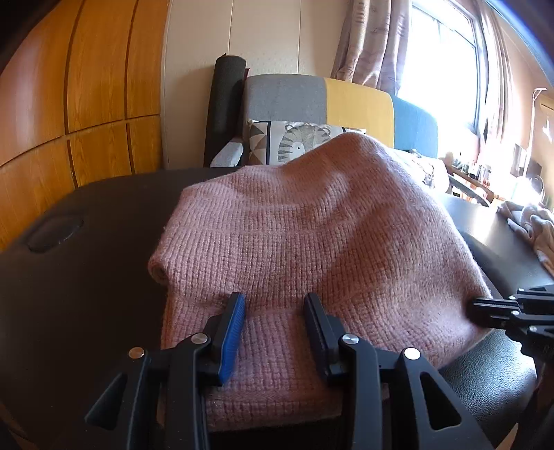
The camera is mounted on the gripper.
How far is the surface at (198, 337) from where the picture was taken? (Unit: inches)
Roughly 3.0 inches from the viewpoint.

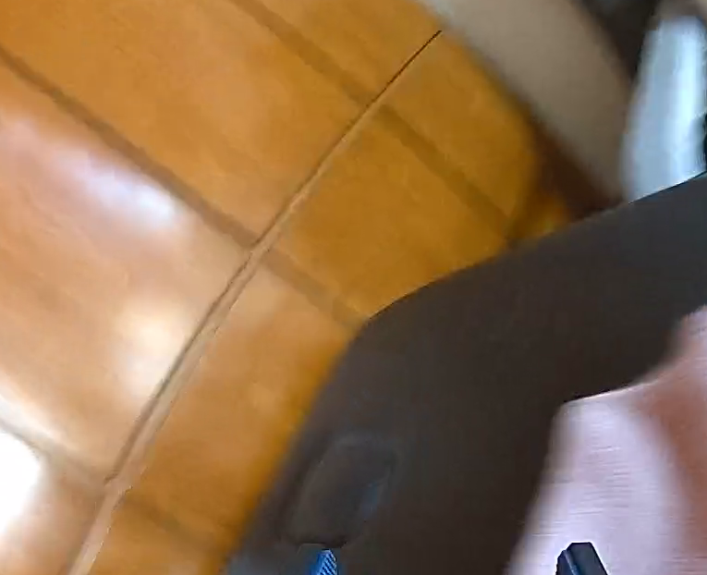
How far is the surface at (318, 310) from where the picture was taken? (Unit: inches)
Roughly 33.3 inches from the viewpoint.

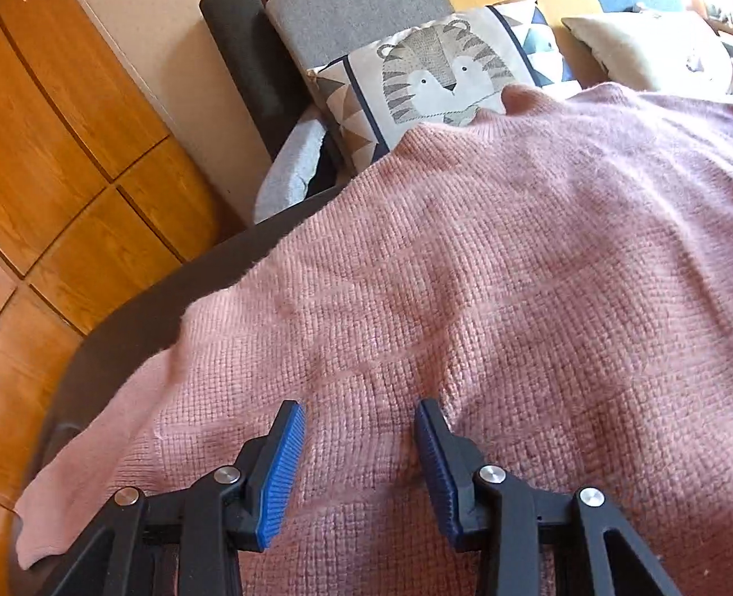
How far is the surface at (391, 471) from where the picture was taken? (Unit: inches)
Roughly 3.9 inches from the viewpoint.

